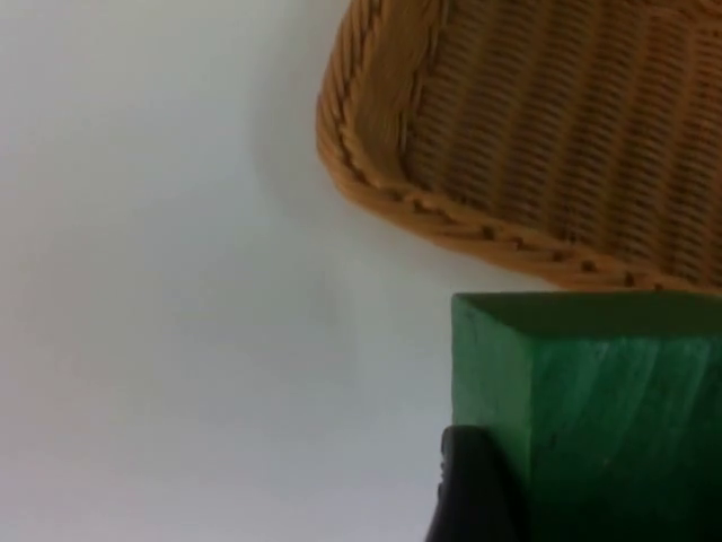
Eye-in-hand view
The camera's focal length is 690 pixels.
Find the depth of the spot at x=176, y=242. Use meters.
0.289
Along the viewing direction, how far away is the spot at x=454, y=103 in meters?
0.306
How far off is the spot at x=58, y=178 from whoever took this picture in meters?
0.290
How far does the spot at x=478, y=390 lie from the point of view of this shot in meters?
0.121
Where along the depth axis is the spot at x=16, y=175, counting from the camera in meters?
0.289
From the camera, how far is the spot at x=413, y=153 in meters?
0.297
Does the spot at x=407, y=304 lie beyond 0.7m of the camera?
no
